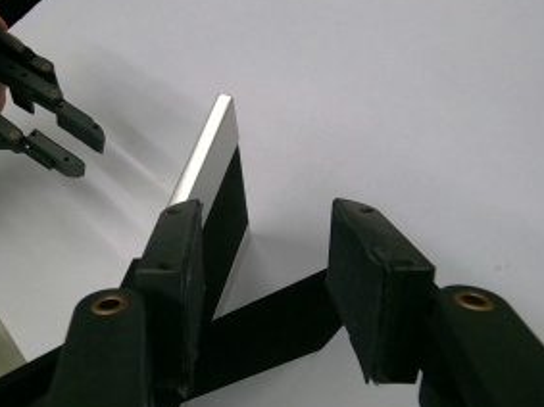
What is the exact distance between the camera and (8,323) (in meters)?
0.311

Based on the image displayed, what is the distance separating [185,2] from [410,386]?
1.342 ft

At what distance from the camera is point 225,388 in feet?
0.852

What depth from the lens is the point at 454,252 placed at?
269 millimetres

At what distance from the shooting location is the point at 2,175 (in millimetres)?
382

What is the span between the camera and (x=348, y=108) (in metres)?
0.333

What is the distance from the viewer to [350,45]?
361 millimetres

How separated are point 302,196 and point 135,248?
134 mm

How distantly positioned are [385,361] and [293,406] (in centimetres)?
19.4

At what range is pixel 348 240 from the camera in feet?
0.296

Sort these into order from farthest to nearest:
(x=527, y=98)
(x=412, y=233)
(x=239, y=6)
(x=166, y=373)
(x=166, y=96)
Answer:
(x=239, y=6)
(x=166, y=96)
(x=527, y=98)
(x=412, y=233)
(x=166, y=373)

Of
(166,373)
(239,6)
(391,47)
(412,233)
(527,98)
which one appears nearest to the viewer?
(166,373)

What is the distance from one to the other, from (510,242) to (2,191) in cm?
41.5

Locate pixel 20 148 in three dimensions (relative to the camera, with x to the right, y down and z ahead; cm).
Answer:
(-16.6, -3.6, 25.9)

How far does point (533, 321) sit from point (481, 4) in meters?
0.249

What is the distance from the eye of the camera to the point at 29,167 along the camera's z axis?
380 mm

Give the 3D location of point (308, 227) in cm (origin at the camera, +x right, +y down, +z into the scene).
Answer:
(2.5, 1.7, 29.6)

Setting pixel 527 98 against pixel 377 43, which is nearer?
pixel 527 98

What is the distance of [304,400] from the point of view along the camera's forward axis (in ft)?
0.815

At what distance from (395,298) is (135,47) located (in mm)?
426

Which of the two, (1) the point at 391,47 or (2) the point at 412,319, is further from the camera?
(1) the point at 391,47

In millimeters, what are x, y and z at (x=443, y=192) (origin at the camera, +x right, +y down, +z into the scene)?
(112, -7, 287)
